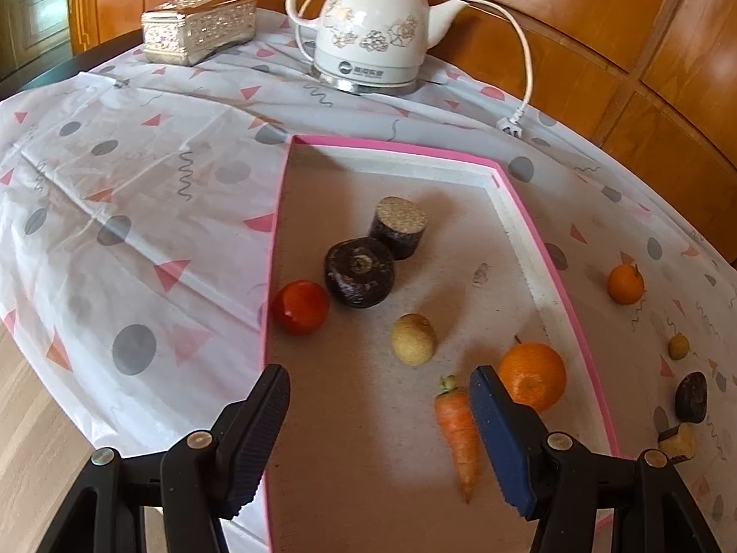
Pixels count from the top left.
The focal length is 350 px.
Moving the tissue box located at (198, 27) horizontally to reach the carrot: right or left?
right
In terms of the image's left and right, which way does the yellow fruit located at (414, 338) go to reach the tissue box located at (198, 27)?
left
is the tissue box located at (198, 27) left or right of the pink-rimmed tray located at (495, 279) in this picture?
left
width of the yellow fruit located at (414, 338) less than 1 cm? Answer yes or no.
no
